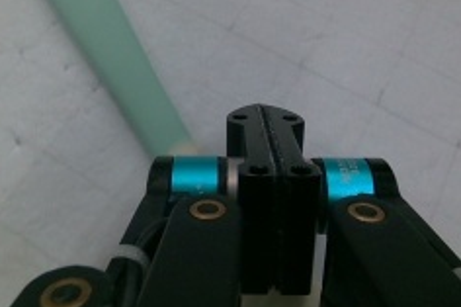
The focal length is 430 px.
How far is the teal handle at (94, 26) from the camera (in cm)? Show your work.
Actual size ≈ 1.6 cm
Endpoints: (74, 39), (122, 11)
Size in pixels = √((122 − 74)² + (39 − 11)²) = 56 px
Depth = focal length × actual size ÷ size in pixels = 430 × 1.6 ÷ 56 = 12.3 cm
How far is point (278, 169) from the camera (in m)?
0.079
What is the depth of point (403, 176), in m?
0.114
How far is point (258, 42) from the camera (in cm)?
12.9
